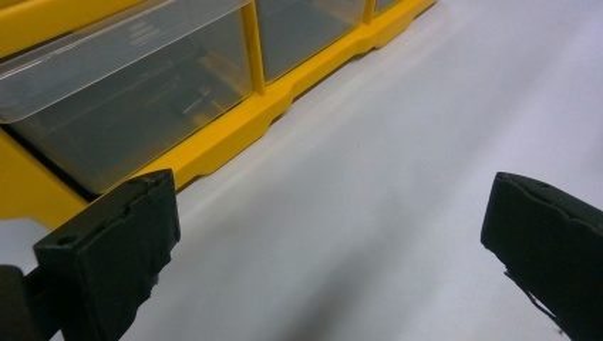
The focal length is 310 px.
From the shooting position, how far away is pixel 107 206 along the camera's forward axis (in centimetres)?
6.7

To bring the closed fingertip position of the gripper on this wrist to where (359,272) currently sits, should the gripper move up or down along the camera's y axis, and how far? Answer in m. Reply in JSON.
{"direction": "down", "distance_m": 0.047}

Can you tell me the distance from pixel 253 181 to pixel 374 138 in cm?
9.0

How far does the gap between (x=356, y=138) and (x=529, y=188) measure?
149mm

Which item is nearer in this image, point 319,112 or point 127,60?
point 127,60

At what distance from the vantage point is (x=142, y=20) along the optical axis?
0.12m

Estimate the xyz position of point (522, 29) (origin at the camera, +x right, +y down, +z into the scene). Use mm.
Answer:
(217, -139, 300)

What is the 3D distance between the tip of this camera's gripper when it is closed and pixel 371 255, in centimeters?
7.7

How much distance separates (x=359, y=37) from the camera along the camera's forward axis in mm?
247

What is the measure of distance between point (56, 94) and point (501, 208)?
0.14 metres

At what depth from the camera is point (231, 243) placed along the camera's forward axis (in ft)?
0.57

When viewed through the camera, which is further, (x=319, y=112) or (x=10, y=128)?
(x=319, y=112)

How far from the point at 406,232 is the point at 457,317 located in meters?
0.05

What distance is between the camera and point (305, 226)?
18.1 centimetres

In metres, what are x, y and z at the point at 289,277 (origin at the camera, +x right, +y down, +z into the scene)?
(-0.006, 0.057, 0.165)

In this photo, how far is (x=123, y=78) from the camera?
0.13m

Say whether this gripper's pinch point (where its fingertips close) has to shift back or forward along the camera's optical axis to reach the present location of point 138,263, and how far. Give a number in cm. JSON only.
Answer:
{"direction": "back", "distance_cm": 4.4}

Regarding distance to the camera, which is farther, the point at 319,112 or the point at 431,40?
the point at 431,40

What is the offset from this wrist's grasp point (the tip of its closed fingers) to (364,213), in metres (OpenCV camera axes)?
(0.029, 0.019, 0.073)

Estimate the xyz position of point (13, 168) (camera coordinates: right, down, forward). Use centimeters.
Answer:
(-10.3, -0.1, 10.9)

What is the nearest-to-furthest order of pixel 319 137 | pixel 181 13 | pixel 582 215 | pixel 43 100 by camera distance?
1. pixel 582 215
2. pixel 43 100
3. pixel 181 13
4. pixel 319 137

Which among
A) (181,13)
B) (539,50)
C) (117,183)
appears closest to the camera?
(181,13)

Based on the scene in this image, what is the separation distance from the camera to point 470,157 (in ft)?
0.69

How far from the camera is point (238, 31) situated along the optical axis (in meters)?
0.16

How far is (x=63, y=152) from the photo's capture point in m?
0.13

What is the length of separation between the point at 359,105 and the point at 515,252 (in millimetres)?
176

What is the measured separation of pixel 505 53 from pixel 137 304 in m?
0.34
